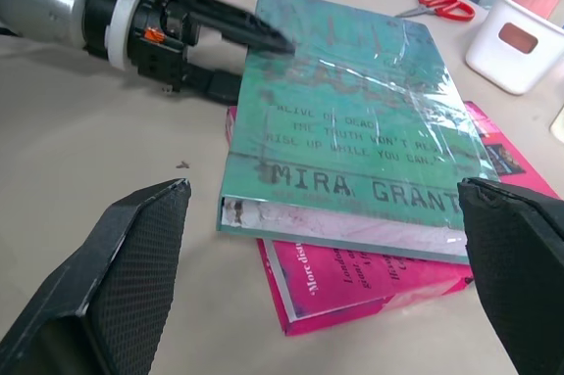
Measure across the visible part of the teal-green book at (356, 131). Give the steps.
Real size ~ 16.8 cm
Endpoints: (239, 109), (487, 157)
Size in the image = sqrt((487 - 239)**2 + (157 - 109)**2) = 253 px
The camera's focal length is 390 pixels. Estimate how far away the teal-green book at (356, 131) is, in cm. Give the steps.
Distance = focal length * real size / size in the image = 390 * 16.8 / 253 = 25.9 cm
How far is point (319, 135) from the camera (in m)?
0.236
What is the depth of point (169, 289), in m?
0.086
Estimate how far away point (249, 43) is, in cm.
27.3
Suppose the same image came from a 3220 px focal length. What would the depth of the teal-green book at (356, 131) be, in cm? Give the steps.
Distance = focal length * real size / size in the image = 3220 * 16.8 / 253 = 213.8 cm
